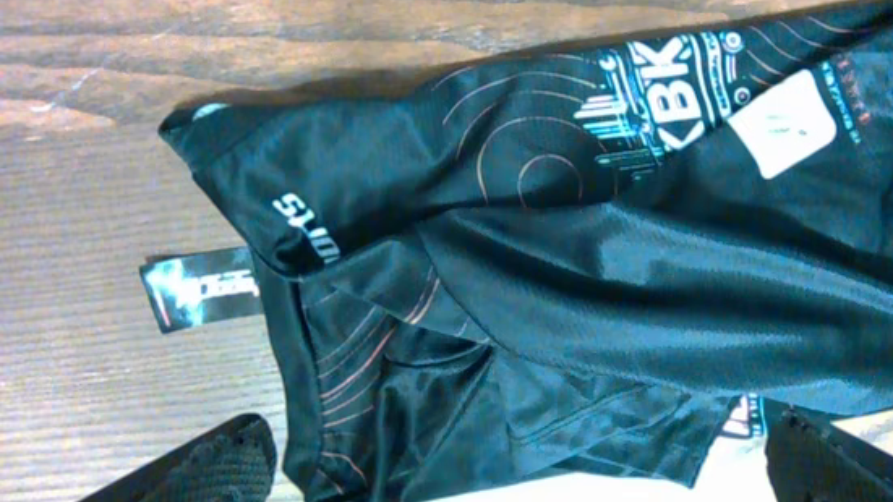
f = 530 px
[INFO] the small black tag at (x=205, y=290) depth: 21.9cm
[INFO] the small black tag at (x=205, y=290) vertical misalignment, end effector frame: down 3.8cm
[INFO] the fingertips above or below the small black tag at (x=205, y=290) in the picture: below
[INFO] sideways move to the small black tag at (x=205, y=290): left 13.3cm
